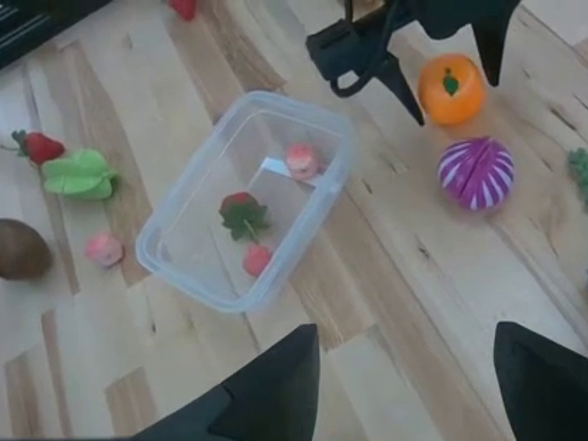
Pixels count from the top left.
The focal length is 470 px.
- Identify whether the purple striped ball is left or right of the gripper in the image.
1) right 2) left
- 1
